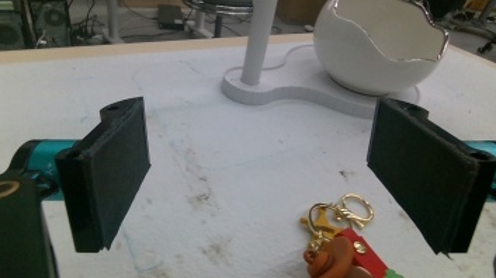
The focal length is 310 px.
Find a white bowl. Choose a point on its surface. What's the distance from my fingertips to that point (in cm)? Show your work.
Where the fingertips would meet: at (258, 132), depth ≈ 11.4 cm
White bowl: at (359, 59), depth ≈ 30.2 cm
Forward = object depth − fingertip depth = 30.2 − 11.4 = 18.8 cm
Right of the fingertips ≈ 11.7 cm
Down from the fingertips ≈ -6.0 cm
Total distance = √(forward² + right² + down²) = √(18.8² + 11.7² + (-6.0)²) = 22.9 cm
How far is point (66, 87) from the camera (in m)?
0.288
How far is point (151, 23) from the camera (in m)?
2.158
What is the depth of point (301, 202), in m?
0.217
